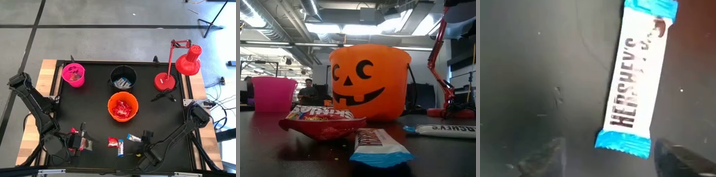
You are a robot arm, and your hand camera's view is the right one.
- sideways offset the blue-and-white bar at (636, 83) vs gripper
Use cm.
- Roughly 1.7 cm right for the blue-and-white bar at (636, 83).
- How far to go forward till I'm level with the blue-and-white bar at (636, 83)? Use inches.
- 1.5 in.
